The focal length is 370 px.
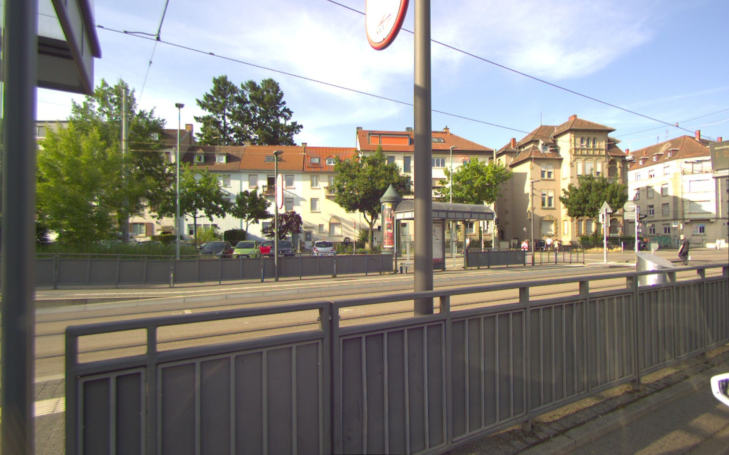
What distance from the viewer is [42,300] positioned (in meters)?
8.09

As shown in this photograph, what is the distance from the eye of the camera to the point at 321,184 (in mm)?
48544

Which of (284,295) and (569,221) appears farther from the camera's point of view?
(569,221)

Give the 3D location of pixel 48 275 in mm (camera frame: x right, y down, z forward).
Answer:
(-8809, 1205, 10324)

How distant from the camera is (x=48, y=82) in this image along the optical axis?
256 centimetres

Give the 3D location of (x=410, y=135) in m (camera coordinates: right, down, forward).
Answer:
(0.26, -0.54, 2.23)

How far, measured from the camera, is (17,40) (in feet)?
3.96

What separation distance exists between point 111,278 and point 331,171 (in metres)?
39.3

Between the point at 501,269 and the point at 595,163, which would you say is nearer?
the point at 501,269

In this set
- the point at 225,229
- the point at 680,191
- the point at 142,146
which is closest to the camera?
the point at 142,146

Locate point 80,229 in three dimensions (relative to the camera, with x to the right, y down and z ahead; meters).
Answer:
(-14.68, -0.02, 19.12)

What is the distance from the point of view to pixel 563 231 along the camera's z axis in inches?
2038

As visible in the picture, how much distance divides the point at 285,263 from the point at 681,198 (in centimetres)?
7338

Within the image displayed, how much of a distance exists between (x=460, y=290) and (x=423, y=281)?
235cm

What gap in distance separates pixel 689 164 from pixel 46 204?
83.0 meters

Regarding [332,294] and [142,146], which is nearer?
[332,294]

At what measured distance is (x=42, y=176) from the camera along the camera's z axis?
21358 mm

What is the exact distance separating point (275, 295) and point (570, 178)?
51.3 m

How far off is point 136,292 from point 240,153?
144 ft

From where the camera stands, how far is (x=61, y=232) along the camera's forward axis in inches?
741

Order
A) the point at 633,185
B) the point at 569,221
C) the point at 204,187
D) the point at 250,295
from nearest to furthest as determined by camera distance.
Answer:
the point at 250,295 < the point at 204,187 < the point at 569,221 < the point at 633,185

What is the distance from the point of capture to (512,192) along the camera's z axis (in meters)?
56.8

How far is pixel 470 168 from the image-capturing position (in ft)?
129
